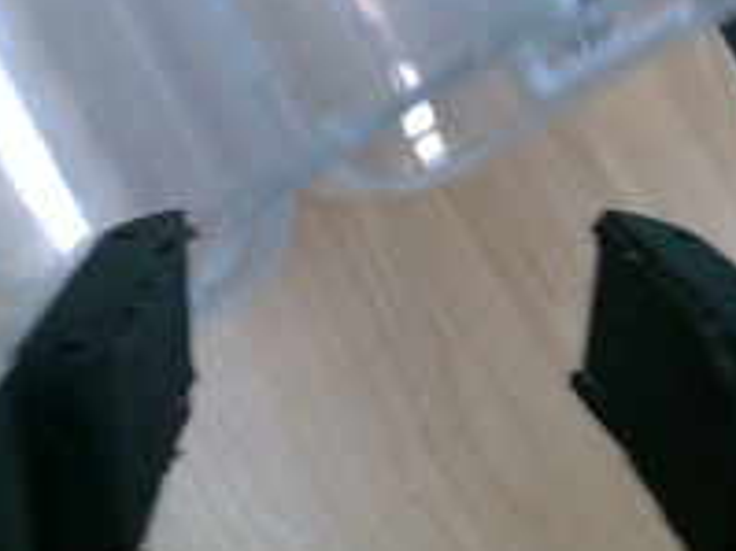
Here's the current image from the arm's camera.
Prompt: Identify the one closer to the camera: the spot at pixel (534, 245) or the spot at pixel (290, 338).
Response: The spot at pixel (290, 338)

Prompt: The spot at pixel (471, 201) vs the spot at pixel (35, 353), which is nearer the lens?
Response: The spot at pixel (35, 353)

Prompt: Measure the straight-line distance from the spot at pixel (434, 131) to the spot at pixel (534, 245). Report lengths in centimetres.
Response: 6.9 cm

Prompt: Distance from the spot at pixel (478, 149) to the spot at pixel (408, 441) in centimetres?
Response: 13.2 cm

